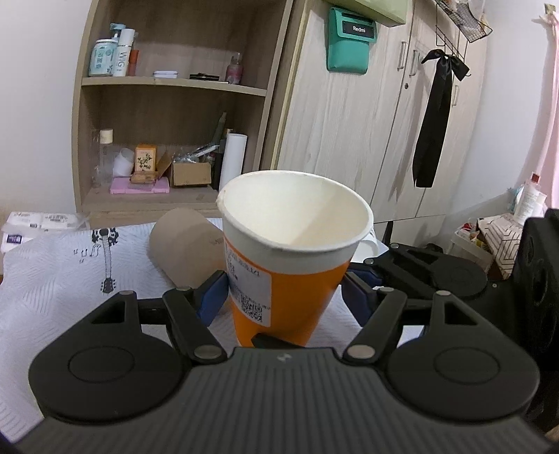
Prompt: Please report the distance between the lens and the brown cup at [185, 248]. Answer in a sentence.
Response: From where the picture was taken, the brown cup at [185, 248] is about 8.9 inches away.

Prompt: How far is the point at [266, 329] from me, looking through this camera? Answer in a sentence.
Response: From where the picture was taken, the point at [266, 329] is about 5.2 inches away.

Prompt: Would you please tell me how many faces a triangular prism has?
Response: Five faces

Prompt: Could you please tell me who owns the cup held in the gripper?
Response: Sorry, the photo can't tell.

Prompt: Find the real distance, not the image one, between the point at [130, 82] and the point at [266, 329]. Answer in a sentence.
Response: The 3D distance between the point at [130, 82] and the point at [266, 329] comes to 23.1 inches.

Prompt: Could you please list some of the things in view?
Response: Cups, gripper, table, shelves, bottles, cabinet, green case

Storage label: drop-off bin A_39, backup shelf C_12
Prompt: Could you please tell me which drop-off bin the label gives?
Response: The label gives drop-off bin A_39.

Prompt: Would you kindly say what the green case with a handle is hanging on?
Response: The green case is hanging on the front of the pale cabinet.

